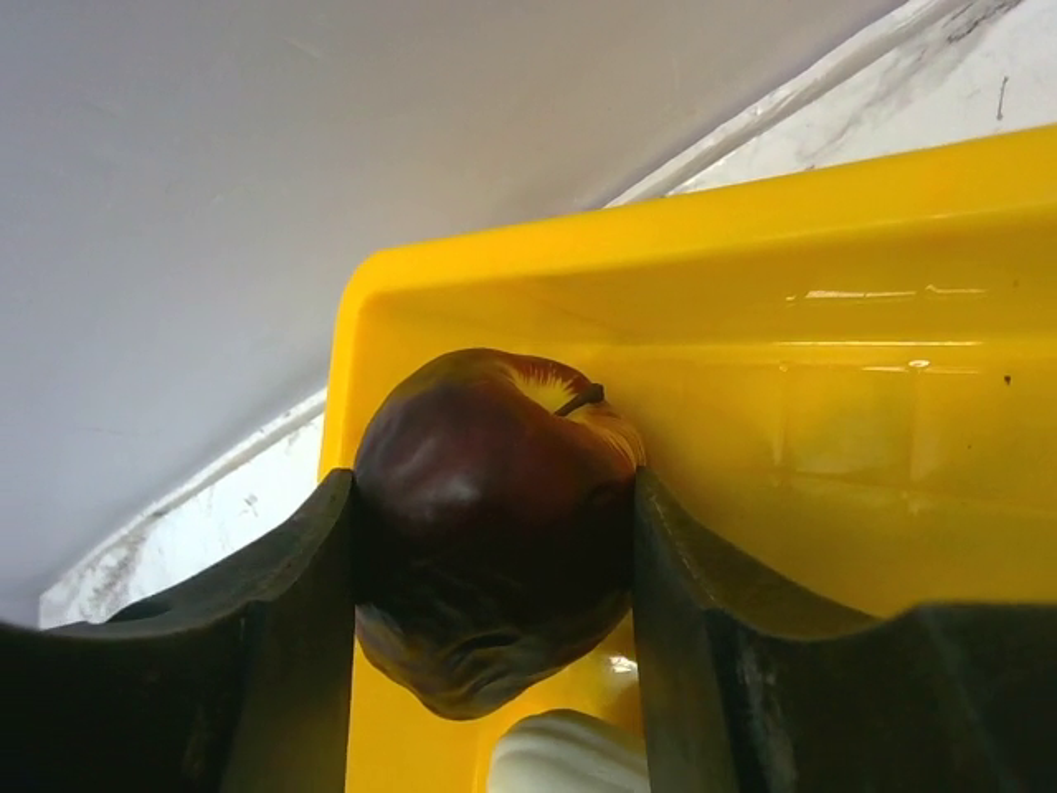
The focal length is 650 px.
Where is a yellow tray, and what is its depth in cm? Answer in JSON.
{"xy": [828, 314], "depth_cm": 12.5}
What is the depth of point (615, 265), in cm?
11.7
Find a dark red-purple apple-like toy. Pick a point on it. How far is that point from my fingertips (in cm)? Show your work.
Where the fingertips would meet: at (506, 486), depth ~ 14.9 cm
Dark red-purple apple-like toy: at (479, 496), depth ~ 11.3 cm
Forward = object depth - fingertip depth = 11.3 - 14.9 = -3.6 cm
Right of the fingertips ~ -0.3 cm
Down from the fingertips ~ -0.3 cm
Straight-line distance = sqrt(forward**2 + right**2 + down**2) = sqrt((-3.6)**2 + (-0.3)**2 + (-0.3)**2) = 3.6 cm
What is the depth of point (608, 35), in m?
0.150
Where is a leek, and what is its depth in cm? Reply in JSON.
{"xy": [570, 760], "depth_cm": 13.8}
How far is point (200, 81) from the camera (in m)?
0.142
